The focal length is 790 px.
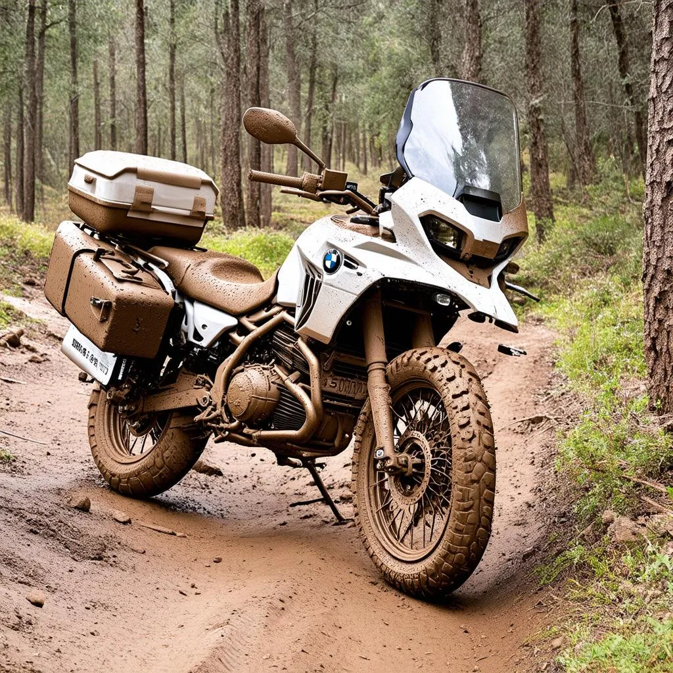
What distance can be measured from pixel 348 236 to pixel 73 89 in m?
30.7

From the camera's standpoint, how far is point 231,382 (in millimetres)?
4773

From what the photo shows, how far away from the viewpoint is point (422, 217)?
3.95 meters

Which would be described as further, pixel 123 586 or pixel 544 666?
pixel 123 586

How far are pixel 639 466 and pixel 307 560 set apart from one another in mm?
1820

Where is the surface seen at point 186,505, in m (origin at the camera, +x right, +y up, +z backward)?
(-1.10, -1.23, -5.77)

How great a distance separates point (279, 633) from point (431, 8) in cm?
3031

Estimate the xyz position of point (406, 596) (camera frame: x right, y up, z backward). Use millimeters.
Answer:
(348, -1291, -3912)

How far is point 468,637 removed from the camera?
353cm

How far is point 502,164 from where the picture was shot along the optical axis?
421cm

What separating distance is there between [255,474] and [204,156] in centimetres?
5950

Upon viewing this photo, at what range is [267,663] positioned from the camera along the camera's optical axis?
3072 mm

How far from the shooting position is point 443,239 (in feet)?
13.2

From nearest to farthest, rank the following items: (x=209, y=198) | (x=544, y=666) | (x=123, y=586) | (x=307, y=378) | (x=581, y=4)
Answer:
(x=544, y=666) → (x=123, y=586) → (x=307, y=378) → (x=209, y=198) → (x=581, y=4)

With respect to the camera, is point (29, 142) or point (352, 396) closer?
point (352, 396)

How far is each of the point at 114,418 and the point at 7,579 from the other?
2.51 metres

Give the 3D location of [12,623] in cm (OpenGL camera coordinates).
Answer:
(-123, -108, -298)

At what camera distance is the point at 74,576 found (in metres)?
3.78

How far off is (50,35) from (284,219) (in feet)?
35.6

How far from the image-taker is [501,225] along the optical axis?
402 centimetres

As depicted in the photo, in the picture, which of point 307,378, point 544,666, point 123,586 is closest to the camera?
point 544,666

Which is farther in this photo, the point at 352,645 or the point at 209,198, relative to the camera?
the point at 209,198

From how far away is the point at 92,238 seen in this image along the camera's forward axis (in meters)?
5.71
